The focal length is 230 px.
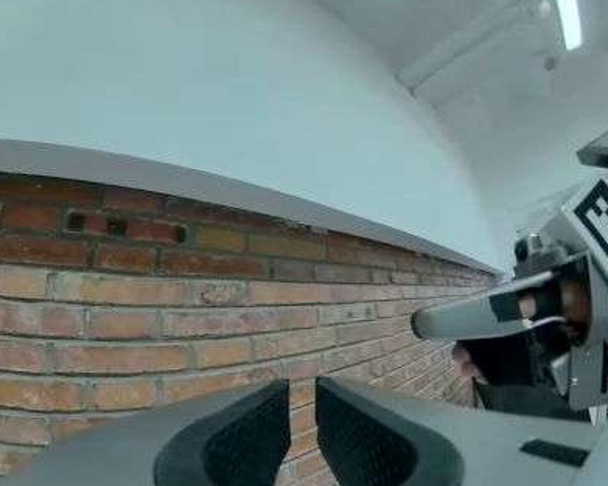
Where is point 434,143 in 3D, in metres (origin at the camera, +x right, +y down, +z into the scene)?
(0.880, -0.695, 1.447)

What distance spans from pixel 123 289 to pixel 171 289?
0.083m

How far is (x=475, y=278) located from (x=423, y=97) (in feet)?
5.865

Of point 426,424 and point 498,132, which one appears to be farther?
point 498,132

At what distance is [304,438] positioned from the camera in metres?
0.412

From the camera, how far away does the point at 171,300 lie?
14.73 inches

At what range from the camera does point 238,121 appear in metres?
0.420

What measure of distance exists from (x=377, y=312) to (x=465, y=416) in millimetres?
684

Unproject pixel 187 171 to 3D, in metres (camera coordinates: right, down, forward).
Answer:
(-0.178, -0.113, 0.338)

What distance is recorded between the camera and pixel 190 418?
6.6 cm

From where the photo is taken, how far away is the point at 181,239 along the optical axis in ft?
1.382

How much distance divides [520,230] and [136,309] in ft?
10.957

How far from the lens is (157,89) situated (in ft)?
1.093

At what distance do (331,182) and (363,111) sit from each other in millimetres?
487

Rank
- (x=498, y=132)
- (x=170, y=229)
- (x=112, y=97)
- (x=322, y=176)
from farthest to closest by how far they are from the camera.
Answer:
(x=498, y=132)
(x=322, y=176)
(x=170, y=229)
(x=112, y=97)

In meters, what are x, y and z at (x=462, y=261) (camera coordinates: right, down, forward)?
(0.944, 0.091, 1.243)

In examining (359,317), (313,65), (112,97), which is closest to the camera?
(112,97)

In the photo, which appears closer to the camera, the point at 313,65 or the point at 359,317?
the point at 359,317

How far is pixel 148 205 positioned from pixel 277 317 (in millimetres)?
348

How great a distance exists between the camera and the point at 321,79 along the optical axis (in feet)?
2.318

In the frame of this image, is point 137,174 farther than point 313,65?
No

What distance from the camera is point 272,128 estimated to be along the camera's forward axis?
0.474 metres

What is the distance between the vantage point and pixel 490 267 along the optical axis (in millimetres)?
1611
